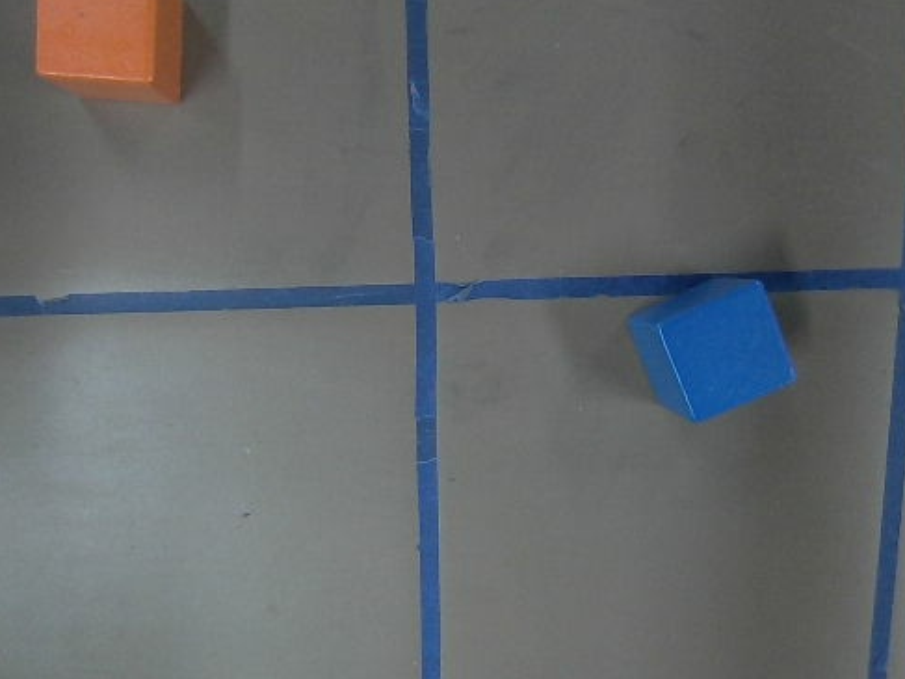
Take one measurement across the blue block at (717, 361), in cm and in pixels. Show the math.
Actual span ≈ 5.7 cm
Edges: (689, 290), (736, 406)
Span in the image = √((736 - 689)² + (406 - 290)²) = 125 px
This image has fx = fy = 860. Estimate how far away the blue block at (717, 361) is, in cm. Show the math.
Depth = focal length × actual span / span in the image = 860 × 5.7 / 125 = 39.2 cm
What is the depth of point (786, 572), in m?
0.448
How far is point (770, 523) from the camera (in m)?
0.444
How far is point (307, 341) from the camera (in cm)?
42.8
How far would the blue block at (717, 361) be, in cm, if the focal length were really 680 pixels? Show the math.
Depth = focal length × actual span / span in the image = 680 × 5.7 / 125 = 31.0 cm
